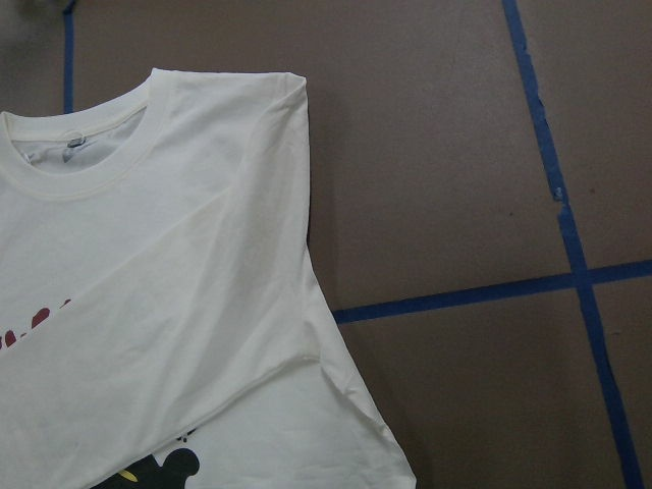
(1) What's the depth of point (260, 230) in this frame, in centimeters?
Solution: 36.7 centimeters
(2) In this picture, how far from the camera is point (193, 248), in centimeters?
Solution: 37.9 centimeters
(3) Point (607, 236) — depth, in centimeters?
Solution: 31.3 centimeters
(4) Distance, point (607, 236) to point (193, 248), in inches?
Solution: 11.9 inches
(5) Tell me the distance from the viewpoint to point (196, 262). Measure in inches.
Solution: 14.8 inches
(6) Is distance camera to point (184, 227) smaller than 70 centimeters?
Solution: yep
